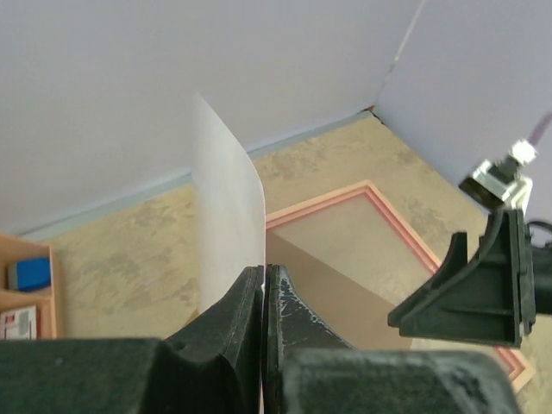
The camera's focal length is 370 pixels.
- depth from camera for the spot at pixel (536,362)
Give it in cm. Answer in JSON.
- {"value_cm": 59.2}
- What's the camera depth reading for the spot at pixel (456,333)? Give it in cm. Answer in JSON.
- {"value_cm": 26.9}
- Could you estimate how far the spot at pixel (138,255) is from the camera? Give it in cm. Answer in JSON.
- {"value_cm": 58.1}
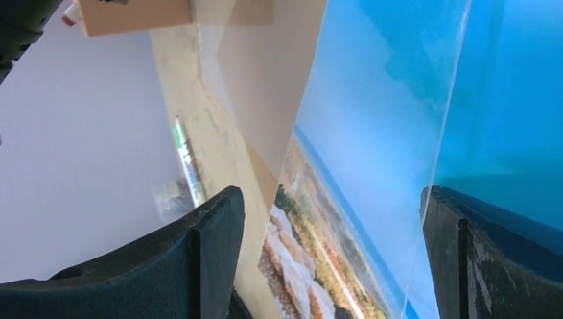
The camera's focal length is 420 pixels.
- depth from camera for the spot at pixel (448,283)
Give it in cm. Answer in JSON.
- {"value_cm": 11.1}
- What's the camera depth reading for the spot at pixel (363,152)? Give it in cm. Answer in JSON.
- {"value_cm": 17.9}
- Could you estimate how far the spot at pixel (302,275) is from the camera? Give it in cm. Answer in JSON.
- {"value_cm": 29.5}
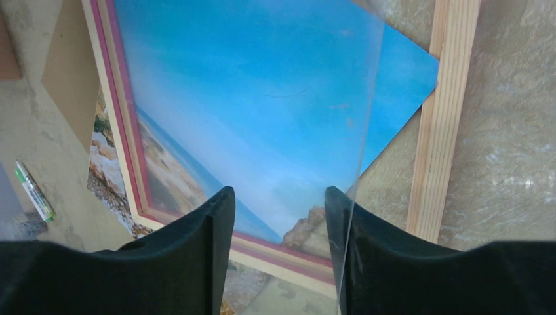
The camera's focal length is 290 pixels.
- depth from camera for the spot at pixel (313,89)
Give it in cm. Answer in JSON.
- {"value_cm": 21.0}
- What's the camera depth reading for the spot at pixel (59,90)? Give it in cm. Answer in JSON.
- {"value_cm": 39.5}
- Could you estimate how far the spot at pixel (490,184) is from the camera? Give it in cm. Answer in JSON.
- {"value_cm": 17.6}
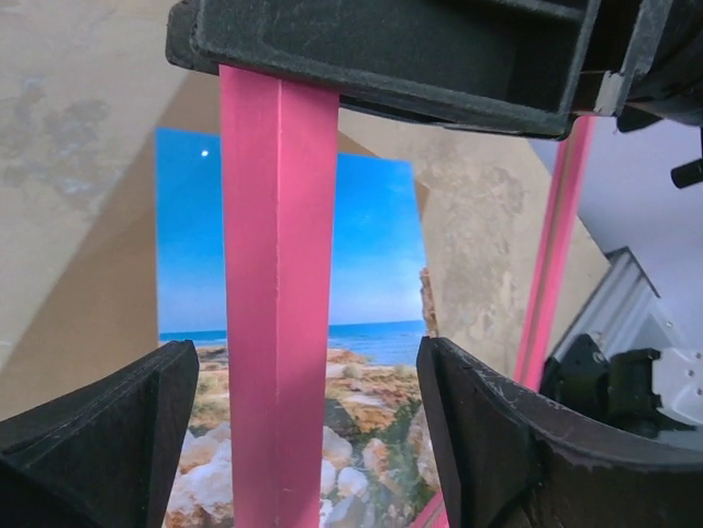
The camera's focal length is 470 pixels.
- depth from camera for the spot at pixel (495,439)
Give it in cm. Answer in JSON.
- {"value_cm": 9.1}
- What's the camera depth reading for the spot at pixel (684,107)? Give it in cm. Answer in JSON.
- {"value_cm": 17.6}
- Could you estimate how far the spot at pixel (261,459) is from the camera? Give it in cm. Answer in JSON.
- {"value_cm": 13.0}
